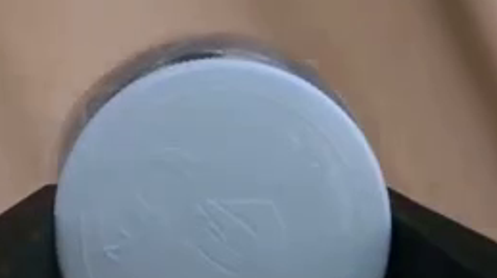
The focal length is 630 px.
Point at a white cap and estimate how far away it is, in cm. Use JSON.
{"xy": [223, 213], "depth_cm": 9.0}
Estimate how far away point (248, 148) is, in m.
0.089
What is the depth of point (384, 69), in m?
0.289
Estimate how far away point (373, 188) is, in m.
0.089
